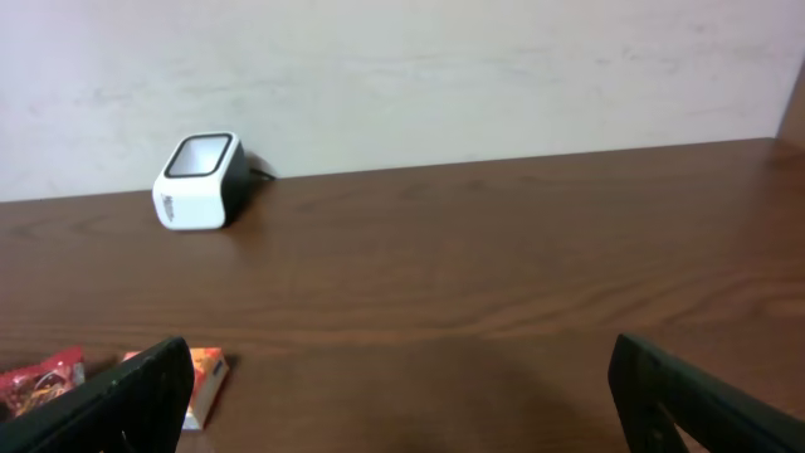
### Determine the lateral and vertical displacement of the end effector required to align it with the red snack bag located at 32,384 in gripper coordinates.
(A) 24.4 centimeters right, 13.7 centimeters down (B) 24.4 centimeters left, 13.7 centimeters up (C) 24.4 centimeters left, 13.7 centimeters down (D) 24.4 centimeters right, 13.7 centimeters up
C

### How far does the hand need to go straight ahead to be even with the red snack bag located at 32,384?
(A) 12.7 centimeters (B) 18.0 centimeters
A

